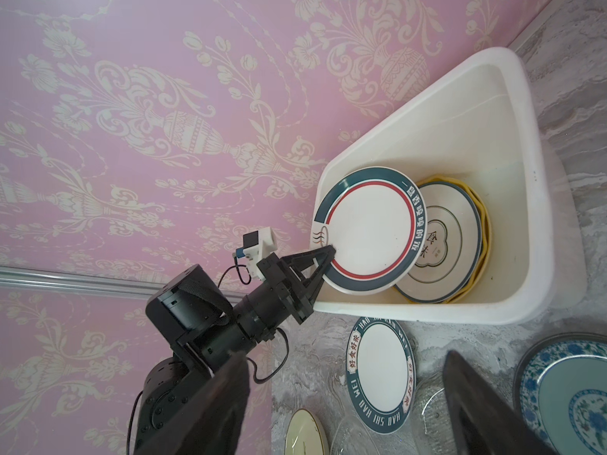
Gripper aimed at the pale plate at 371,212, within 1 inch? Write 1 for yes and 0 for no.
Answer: 0
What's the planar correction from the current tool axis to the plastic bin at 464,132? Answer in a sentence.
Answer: Adjust 5.9 inches right and 1.3 inches up.
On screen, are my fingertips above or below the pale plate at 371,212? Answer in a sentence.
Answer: In the picture, the fingertips are below the pale plate at 371,212.
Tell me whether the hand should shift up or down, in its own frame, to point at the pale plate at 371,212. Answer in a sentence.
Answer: To aim directly at the pale plate at 371,212, the end effector must shift, in its own frame, down.
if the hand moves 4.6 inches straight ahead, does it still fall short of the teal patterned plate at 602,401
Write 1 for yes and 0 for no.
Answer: 0
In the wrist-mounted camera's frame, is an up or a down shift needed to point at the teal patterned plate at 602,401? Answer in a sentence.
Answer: Nudge it down.
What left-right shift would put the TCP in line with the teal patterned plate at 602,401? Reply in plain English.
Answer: 9.8 inches right to line up with the teal patterned plate at 602,401.
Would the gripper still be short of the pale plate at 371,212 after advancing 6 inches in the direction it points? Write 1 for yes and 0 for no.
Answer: 1
